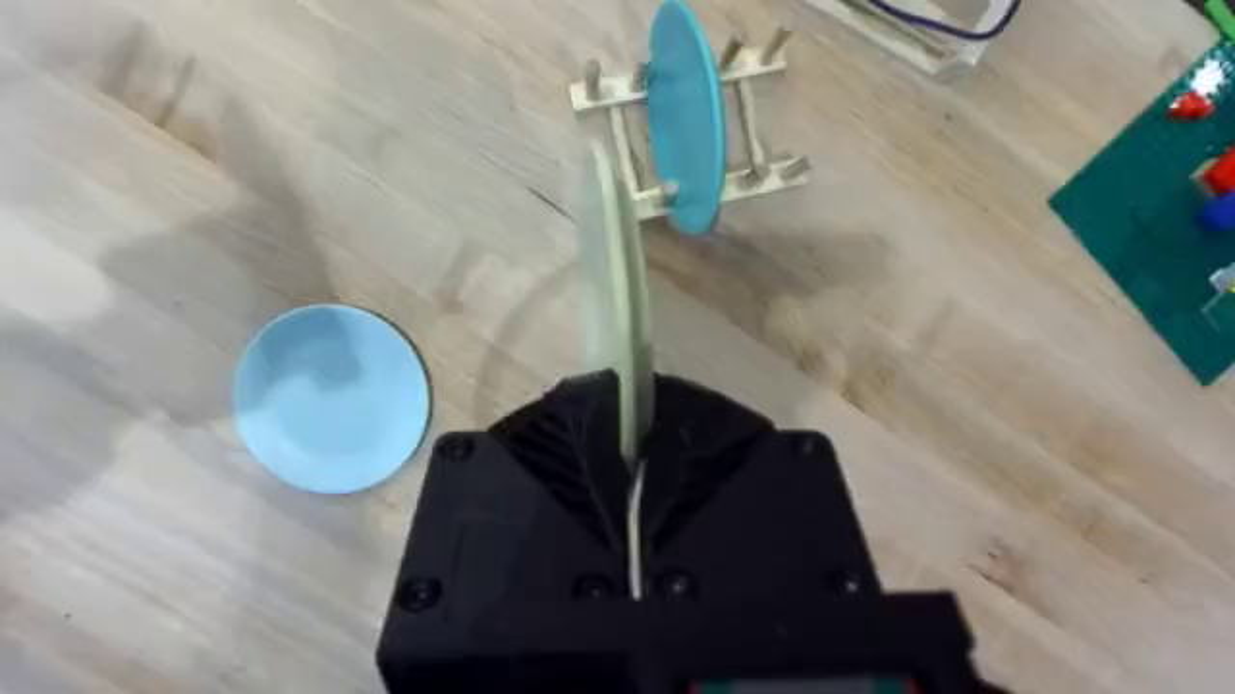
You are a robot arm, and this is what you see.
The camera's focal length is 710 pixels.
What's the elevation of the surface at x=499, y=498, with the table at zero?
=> ~32.4 centimetres
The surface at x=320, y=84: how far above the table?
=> ~0.0 centimetres
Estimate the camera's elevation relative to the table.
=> ~43.1 centimetres
